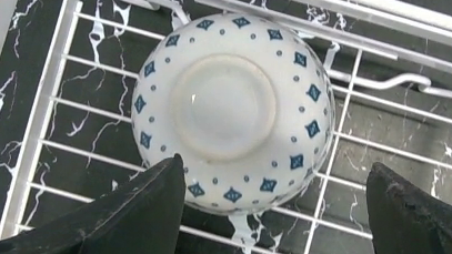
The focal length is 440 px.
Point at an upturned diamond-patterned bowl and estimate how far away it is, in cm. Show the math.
Pixel: (226, 109)
Endpoints: (159, 43), (309, 181)
Span in the image = √((309 − 159)² + (181 − 43)²) = 204 px
Real span ≈ 10.4 cm
Distance = focal length × real span ÷ span in the image = 440 × 10.4 ÷ 204 = 22.4 cm
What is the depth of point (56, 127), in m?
0.301
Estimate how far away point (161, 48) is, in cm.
21.8
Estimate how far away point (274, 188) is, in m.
0.219
